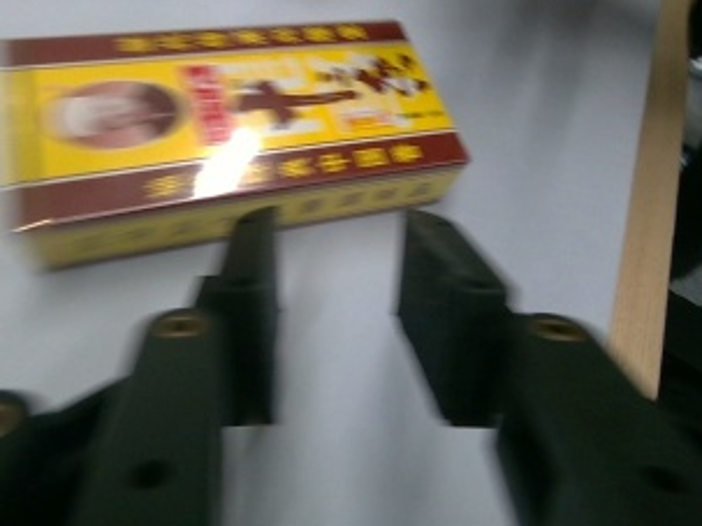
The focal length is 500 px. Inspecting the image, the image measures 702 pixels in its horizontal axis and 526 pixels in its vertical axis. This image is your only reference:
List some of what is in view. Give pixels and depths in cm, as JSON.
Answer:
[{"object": "box", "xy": [221, 135], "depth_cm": 12.9}]

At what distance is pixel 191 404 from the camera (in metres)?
0.060

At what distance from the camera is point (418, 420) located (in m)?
0.135

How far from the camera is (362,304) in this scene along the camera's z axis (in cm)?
14.7

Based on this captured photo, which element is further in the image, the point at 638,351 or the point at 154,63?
the point at 638,351

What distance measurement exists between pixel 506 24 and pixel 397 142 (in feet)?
0.399

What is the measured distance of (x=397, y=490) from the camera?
12.6 cm

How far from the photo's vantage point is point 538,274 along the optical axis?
16.9 centimetres

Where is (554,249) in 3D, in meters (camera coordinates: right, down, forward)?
(0.068, -0.005, 0.176)

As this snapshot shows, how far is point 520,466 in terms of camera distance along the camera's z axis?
69 mm

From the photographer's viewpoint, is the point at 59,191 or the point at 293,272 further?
the point at 293,272

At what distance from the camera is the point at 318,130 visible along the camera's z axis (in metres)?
0.138

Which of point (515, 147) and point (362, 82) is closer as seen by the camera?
point (362, 82)

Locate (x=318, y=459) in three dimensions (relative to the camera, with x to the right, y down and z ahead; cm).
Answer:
(-0.8, 4.9, 12.4)

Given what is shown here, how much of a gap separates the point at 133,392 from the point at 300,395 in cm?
7.2

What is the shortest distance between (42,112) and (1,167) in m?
0.031

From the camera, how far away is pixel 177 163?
0.122 meters

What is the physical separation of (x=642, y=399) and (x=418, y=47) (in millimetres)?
173
